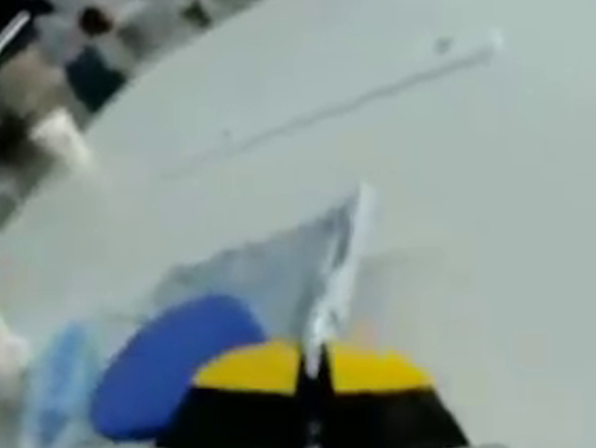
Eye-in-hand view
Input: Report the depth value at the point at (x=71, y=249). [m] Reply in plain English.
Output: Relative to the camera, the point at (x=71, y=249) sits at a depth of 0.412 meters.
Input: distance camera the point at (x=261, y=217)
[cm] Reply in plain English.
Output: The estimated depth of the point at (x=261, y=217) from the camera is 27.4 centimeters.
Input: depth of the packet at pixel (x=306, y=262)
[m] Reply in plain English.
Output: The camera sees the packet at pixel (x=306, y=262) at a depth of 0.177 meters.
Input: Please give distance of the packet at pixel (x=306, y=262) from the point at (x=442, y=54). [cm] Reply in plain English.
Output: In the real scene, the packet at pixel (x=306, y=262) and the point at (x=442, y=54) are separated by 20.7 centimeters, point to point.
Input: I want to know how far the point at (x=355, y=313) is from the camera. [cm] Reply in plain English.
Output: The point at (x=355, y=313) has a depth from the camera of 18.5 centimeters.
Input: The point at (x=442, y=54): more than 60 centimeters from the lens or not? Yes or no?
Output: No
